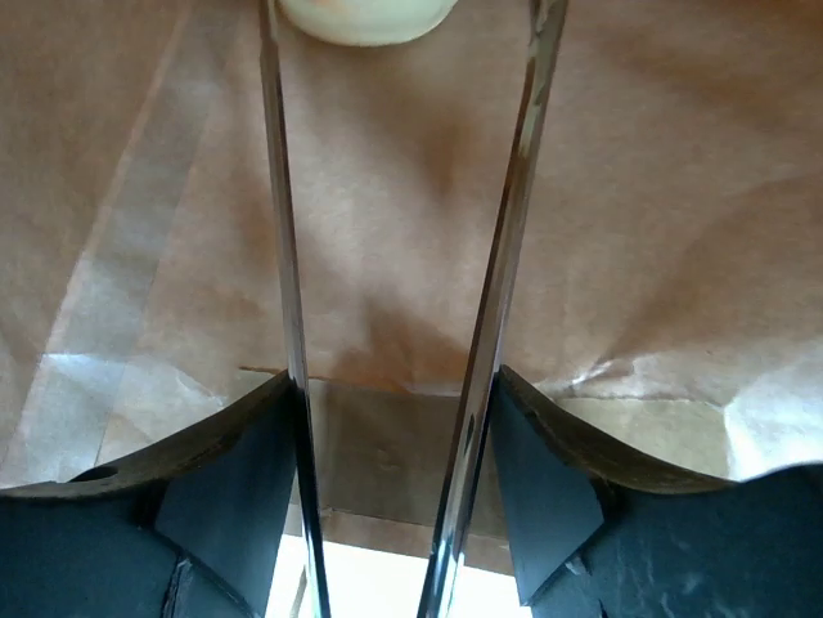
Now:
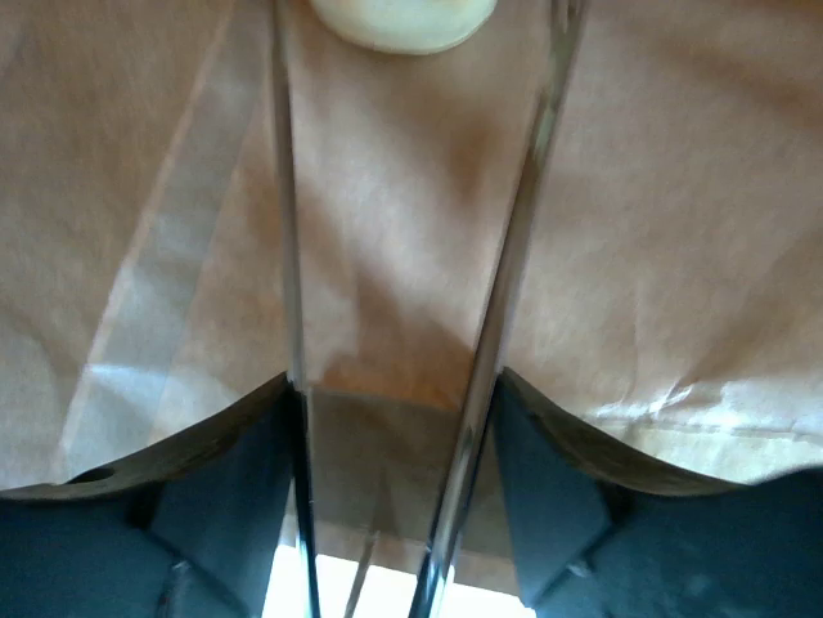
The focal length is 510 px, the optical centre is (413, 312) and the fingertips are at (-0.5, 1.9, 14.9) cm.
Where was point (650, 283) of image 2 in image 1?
[579, 271]
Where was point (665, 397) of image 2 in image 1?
[586, 372]
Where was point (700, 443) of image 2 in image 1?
[614, 410]
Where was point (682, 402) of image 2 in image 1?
[600, 376]
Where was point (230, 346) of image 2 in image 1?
[189, 335]
